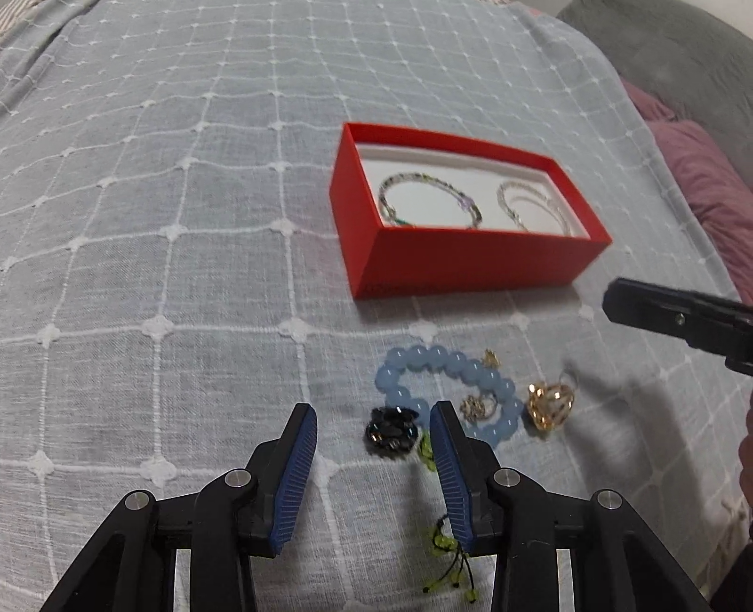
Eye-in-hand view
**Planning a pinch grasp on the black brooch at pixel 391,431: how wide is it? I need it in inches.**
That'd be about 0.9 inches.

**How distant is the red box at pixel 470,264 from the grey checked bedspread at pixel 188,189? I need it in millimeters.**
Straight line: 194 millimeters.

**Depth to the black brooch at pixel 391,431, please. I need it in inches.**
I'd say 5.7 inches.

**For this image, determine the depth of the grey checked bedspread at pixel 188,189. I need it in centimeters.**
It's about 20.4 centimeters away.

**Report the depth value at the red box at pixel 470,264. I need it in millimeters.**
It's roughly 187 millimeters from the lens.

